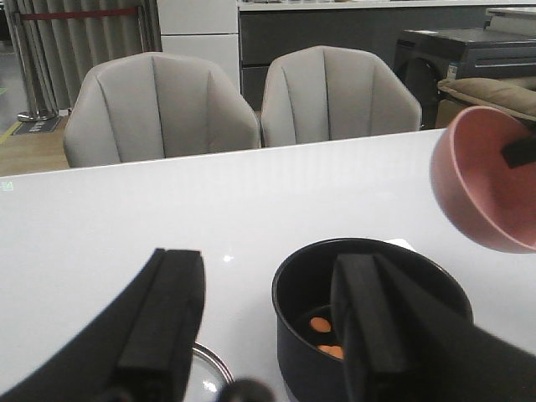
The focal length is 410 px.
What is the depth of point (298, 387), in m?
0.36
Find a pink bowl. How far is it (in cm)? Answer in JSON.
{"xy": [487, 197], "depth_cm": 39.8}
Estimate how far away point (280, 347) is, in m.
0.38
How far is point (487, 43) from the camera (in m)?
1.88
